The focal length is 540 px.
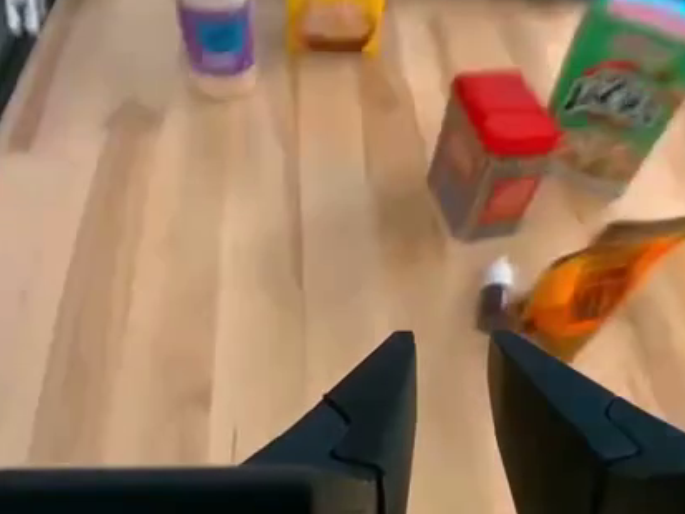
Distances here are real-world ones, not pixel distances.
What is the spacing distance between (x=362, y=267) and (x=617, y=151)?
188 mm

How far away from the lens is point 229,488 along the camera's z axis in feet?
0.12

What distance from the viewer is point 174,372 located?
27.6 centimetres

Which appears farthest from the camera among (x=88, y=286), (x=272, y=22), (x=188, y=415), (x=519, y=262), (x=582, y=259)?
(x=272, y=22)

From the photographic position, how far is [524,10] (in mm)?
517

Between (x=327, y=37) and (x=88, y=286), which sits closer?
(x=88, y=286)

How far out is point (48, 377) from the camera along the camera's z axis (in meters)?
0.27

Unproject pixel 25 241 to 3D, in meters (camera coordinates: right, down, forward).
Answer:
(-0.172, -0.008, 0.319)

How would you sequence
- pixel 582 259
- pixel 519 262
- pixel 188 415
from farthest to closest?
1. pixel 519 262
2. pixel 188 415
3. pixel 582 259

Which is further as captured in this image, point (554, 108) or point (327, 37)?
point (327, 37)

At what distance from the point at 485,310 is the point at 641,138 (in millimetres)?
155

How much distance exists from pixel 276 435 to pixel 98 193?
0.611 feet

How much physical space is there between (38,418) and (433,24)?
425 mm

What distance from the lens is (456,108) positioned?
1.018 feet

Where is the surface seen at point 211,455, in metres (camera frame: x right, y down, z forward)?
(-0.059, 0.090, 0.253)

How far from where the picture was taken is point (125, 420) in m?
0.26

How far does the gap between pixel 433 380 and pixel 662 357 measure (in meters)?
0.14

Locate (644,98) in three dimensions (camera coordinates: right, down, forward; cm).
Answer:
(18.3, -9.7, 30.9)

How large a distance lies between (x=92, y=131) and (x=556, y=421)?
0.37 meters

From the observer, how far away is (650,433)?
2.40 inches

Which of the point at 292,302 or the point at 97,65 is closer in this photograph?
the point at 292,302

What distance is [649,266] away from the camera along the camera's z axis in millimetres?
227

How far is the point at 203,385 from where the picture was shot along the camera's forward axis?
0.894 feet
